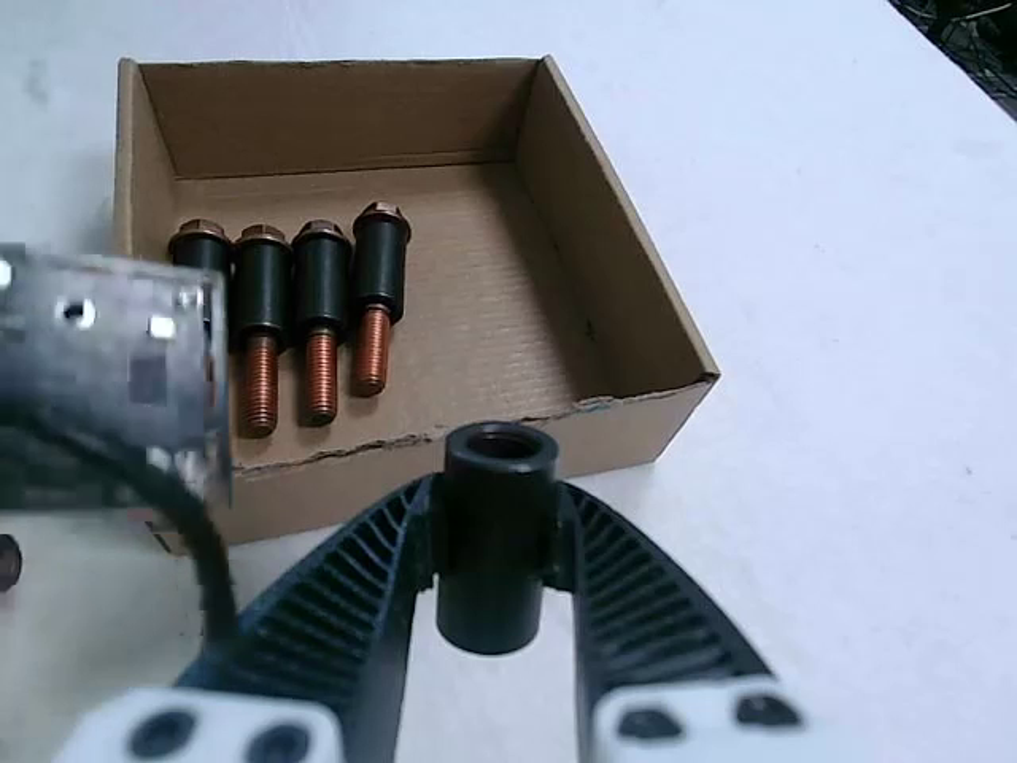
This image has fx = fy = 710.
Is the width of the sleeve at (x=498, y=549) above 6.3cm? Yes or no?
No
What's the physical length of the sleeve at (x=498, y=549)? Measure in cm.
4.2cm
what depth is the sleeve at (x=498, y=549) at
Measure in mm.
123mm
